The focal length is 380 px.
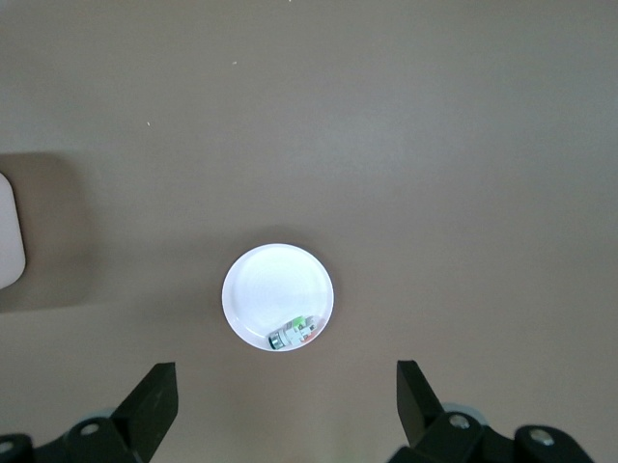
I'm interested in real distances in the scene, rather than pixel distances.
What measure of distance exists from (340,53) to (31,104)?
491 millimetres

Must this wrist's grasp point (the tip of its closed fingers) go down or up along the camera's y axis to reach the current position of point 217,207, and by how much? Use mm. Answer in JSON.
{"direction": "up", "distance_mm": 101}

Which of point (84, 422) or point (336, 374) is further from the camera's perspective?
point (336, 374)

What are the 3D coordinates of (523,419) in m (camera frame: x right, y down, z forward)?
(0.389, 0.341, 0.677)

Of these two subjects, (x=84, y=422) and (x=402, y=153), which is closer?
(x=84, y=422)

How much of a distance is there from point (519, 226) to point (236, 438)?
61.9 cm

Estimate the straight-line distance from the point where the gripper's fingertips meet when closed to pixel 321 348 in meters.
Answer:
0.506

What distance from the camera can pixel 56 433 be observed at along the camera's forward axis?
65.6cm

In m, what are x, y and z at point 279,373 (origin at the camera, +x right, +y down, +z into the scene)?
(-0.055, 0.246, 0.652)

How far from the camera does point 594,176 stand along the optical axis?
0.620m

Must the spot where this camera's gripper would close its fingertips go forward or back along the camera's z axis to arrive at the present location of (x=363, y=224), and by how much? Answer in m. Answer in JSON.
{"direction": "forward", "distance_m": 0.458}

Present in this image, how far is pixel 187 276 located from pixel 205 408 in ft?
0.791

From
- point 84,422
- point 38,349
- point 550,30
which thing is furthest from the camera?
point 38,349

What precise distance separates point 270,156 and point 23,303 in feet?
1.587

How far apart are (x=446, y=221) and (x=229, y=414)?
0.506 m

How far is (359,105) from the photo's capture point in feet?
1.949

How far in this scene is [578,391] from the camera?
2.206ft

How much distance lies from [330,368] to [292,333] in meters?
0.102

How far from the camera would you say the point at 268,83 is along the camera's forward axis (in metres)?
0.585

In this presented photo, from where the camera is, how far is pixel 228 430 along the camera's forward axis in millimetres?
664

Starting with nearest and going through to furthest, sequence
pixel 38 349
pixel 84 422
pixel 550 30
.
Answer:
pixel 84 422 < pixel 550 30 < pixel 38 349

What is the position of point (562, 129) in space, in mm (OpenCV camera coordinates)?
(413, -170, 608)

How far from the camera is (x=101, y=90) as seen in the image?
58.0 cm

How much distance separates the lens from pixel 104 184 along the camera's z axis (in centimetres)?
60.0

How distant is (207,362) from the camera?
0.645 metres

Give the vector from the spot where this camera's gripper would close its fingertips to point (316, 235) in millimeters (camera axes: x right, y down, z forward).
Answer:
(19, -55, 458)
